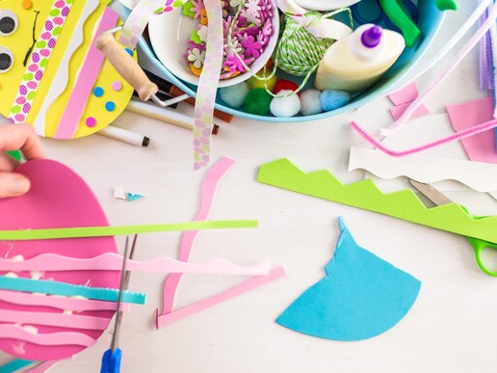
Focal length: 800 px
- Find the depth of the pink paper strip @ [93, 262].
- ~649 mm
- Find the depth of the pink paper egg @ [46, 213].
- ~657 mm
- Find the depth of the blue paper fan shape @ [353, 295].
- ~732 mm
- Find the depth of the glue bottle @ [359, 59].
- ~665 mm
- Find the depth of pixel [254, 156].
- ~753 mm
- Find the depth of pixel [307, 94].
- ~725 mm
